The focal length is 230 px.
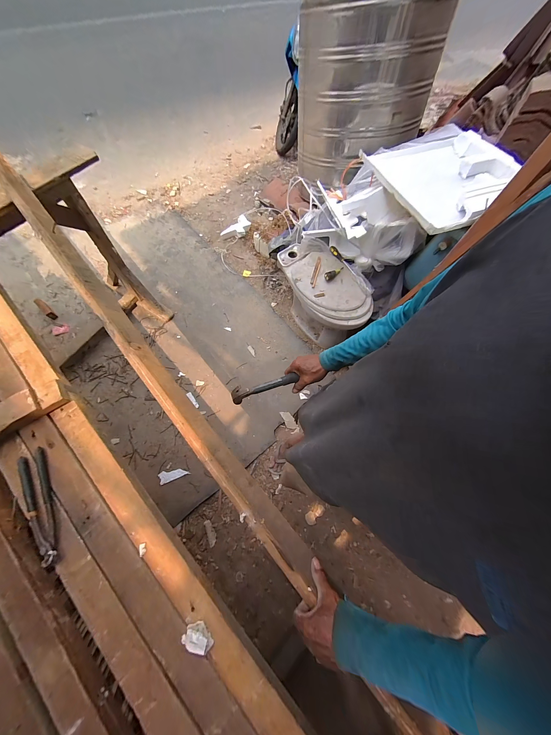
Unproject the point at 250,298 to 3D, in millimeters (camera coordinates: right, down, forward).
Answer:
(-174, -478, 1615)

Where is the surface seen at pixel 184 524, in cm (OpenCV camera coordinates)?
(-44.6, 77.4, 114.1)

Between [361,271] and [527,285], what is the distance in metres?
1.168

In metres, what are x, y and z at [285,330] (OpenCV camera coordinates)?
(0.067, -0.247, 1.550)

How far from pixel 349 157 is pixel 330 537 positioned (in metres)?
2.326

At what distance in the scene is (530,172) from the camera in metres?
0.640

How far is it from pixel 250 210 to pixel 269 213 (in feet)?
0.599

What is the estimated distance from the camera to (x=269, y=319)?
1.574m

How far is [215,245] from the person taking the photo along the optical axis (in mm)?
1832

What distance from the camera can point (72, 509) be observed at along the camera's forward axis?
1.561 ft

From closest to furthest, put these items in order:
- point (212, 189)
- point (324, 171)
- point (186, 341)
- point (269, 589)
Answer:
point (269, 589) → point (186, 341) → point (324, 171) → point (212, 189)

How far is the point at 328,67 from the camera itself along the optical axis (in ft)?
4.286

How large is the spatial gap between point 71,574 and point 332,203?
171.6 centimetres

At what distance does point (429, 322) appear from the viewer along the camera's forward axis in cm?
24.8

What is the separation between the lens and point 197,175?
7.176 feet

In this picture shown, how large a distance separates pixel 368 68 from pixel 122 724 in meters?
2.530

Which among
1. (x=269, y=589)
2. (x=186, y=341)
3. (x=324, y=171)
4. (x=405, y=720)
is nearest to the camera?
(x=405, y=720)

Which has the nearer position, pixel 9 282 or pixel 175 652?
pixel 175 652

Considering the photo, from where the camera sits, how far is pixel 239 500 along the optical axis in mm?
492

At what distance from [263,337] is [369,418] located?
4.140 ft

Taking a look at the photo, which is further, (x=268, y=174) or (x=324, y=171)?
(x=268, y=174)

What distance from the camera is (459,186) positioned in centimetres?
103.9

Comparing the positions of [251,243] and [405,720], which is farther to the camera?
[251,243]
